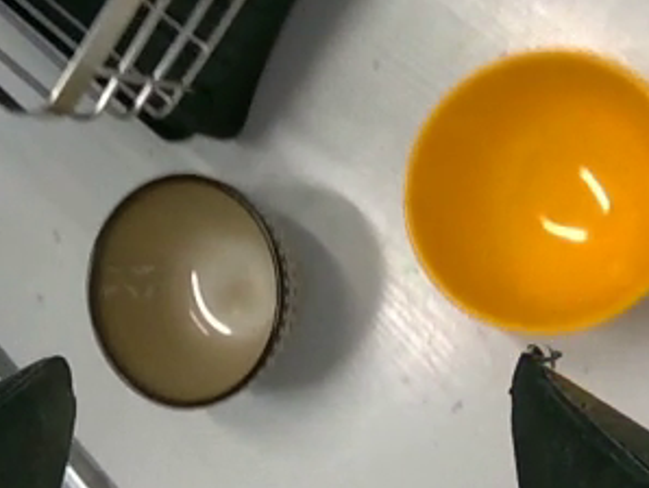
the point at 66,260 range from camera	515 mm
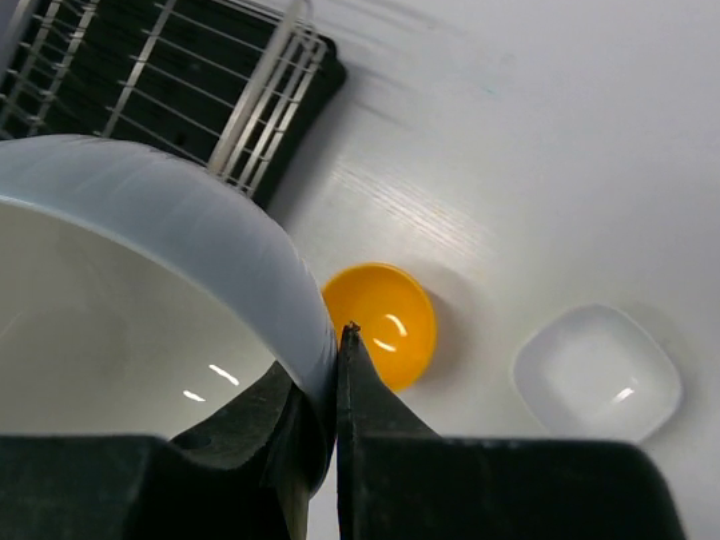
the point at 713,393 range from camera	400 mm
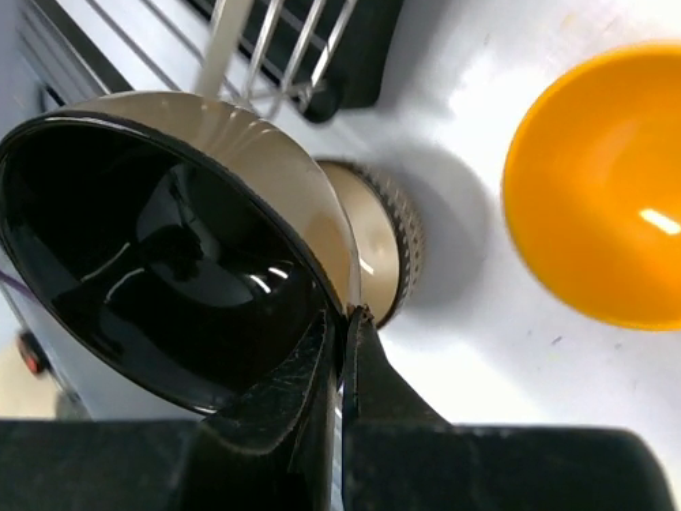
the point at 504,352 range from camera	326 mm
